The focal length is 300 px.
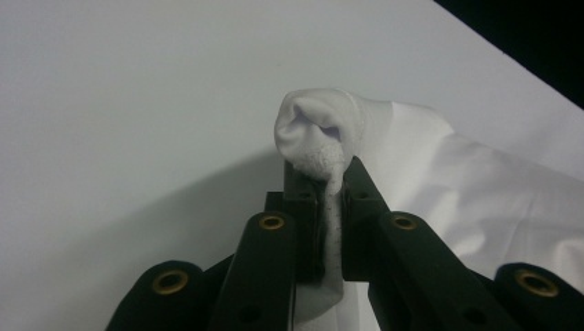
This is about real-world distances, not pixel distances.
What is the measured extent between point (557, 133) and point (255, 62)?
1.054 feet

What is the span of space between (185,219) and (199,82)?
4.45 inches

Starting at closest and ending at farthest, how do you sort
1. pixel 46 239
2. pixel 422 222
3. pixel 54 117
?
1. pixel 422 222
2. pixel 46 239
3. pixel 54 117

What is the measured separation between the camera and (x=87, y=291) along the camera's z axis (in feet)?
0.460

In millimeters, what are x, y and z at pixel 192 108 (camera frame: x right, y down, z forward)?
(-72, -41, 214)

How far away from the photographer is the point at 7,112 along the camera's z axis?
0.179 m

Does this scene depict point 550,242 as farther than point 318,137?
Yes

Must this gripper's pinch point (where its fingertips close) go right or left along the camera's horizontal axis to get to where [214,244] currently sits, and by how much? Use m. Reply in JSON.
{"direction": "left", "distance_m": 0.053}

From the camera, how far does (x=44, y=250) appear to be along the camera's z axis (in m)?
0.145

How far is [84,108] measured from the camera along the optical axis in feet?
0.633

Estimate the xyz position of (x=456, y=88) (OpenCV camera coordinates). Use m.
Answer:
(0.172, -0.081, 0.311)

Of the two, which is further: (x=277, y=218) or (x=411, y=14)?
(x=411, y=14)

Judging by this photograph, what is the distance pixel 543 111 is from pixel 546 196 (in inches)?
5.21

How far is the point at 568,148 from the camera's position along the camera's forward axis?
304 millimetres

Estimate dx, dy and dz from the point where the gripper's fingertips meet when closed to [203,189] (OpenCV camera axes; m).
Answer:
(-0.064, 0.007, 0.069)

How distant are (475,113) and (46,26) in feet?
1.240

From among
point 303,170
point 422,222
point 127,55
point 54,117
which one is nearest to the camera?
point 422,222

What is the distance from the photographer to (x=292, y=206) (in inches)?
3.22

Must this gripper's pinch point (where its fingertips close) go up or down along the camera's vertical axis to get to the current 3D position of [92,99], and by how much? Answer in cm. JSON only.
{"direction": "up", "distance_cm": 5.1}

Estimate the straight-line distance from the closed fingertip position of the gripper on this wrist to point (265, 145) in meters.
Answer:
0.105

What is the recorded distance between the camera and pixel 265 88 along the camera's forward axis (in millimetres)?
243

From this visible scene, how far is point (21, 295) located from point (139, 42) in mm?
188

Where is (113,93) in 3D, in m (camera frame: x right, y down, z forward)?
(-0.123, -0.050, 0.205)

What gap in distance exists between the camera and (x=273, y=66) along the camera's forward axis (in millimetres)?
260

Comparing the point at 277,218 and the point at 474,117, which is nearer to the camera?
the point at 277,218

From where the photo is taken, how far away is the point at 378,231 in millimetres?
72

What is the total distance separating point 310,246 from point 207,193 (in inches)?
4.56
